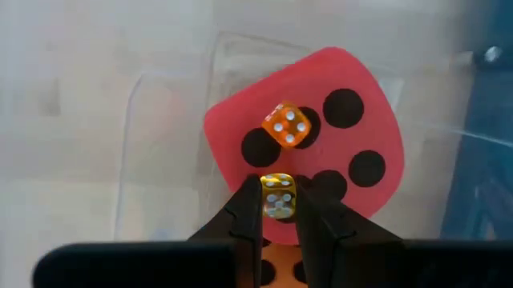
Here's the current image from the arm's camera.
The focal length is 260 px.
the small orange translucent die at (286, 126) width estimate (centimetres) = 1.7
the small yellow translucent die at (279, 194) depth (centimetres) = 9.8
